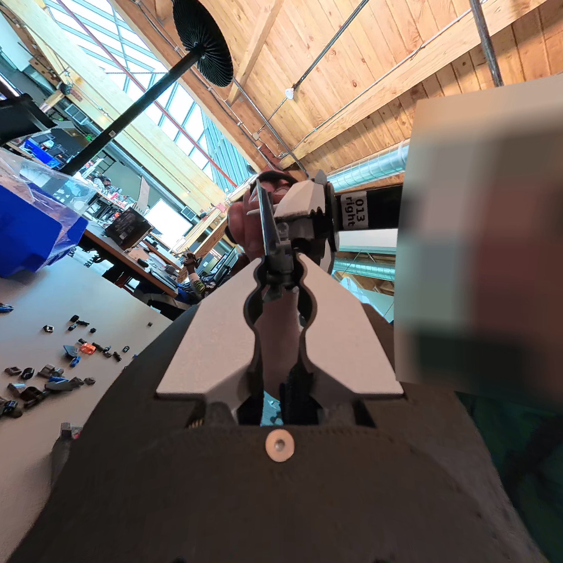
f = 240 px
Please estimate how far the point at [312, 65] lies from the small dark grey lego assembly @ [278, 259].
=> 3.47 m
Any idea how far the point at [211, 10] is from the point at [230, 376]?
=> 4.60 m
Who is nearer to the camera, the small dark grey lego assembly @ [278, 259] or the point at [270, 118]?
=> The small dark grey lego assembly @ [278, 259]
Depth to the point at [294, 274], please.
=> 0.13 m
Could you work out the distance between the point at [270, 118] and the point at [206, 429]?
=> 4.67 m
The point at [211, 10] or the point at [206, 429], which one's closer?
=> The point at [206, 429]
